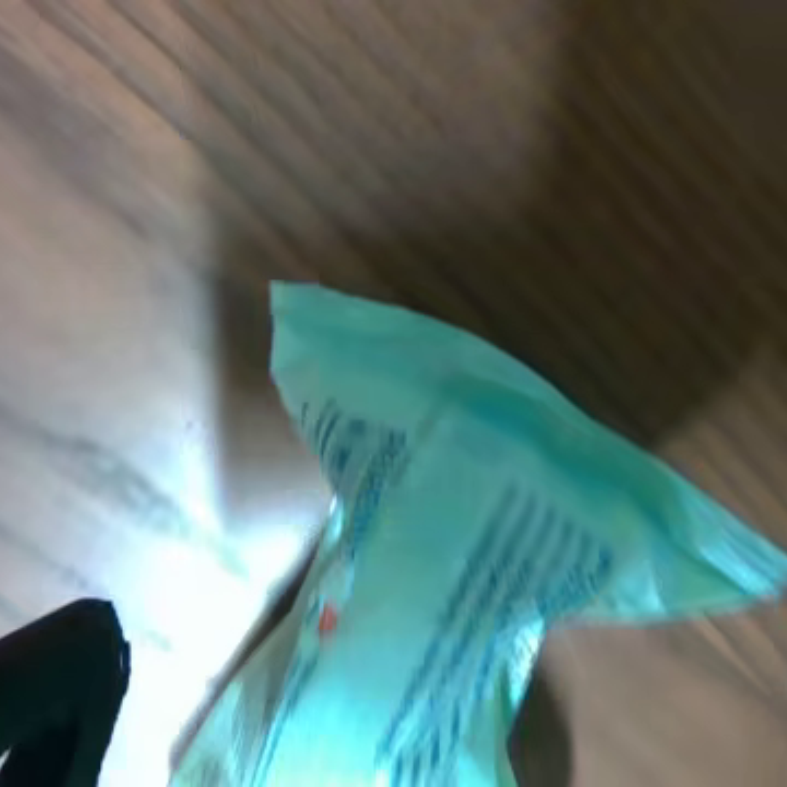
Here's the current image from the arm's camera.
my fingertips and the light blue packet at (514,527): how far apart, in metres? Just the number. 0.018
